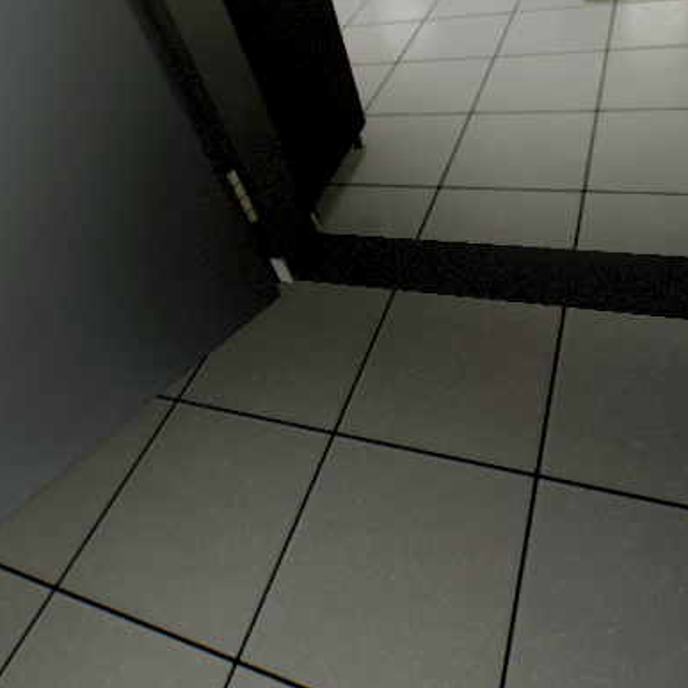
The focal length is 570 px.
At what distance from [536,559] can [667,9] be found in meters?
2.56

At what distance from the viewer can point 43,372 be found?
1.44m

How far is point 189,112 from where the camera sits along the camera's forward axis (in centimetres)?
139

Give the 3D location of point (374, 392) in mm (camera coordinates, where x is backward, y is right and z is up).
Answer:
(-1524, 86, -116)

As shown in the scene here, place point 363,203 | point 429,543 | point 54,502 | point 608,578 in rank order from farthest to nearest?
1. point 363,203
2. point 54,502
3. point 429,543
4. point 608,578

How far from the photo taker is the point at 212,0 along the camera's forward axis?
1335 millimetres

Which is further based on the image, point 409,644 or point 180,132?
point 180,132

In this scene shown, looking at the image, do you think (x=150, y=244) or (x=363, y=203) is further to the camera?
(x=363, y=203)

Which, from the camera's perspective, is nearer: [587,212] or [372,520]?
[372,520]

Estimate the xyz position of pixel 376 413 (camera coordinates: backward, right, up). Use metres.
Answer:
(-1.48, 0.09, -0.17)

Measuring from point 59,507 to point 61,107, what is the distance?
995 millimetres

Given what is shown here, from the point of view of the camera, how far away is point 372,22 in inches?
123

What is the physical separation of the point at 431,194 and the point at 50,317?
124cm

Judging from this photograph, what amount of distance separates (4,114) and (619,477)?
144cm

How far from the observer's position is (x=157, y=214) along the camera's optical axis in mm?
1409

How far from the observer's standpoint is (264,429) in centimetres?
155

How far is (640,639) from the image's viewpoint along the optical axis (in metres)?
1.04

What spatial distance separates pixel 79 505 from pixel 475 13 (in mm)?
2890

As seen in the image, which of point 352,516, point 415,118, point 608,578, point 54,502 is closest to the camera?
point 608,578

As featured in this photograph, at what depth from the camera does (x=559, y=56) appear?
2.34 metres

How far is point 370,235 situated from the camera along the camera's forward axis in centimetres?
192

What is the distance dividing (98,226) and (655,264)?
4.66ft

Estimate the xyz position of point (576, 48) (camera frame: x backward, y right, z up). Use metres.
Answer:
(-2.34, 1.06, 1.34)
